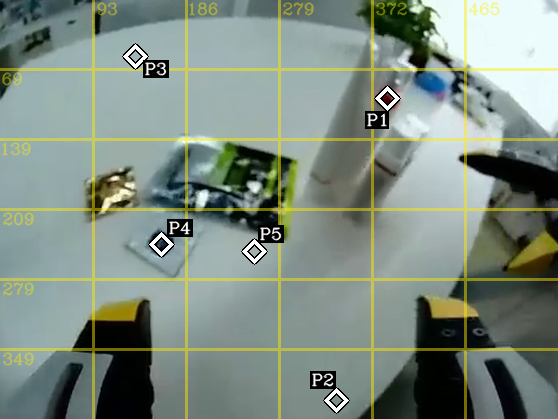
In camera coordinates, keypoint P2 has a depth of 15.8cm.
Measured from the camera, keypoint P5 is 23.1cm away.
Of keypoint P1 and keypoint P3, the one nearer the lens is keypoint P1.
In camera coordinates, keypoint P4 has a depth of 21.2cm.
